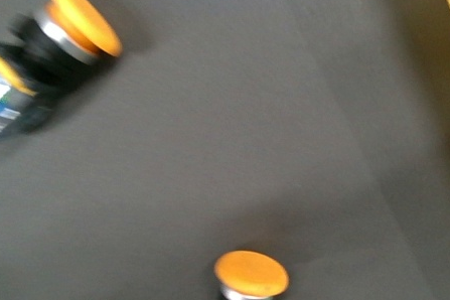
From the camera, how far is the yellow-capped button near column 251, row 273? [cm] approximately 21.0 centimeters
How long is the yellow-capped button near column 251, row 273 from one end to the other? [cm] approximately 4.0 centimeters
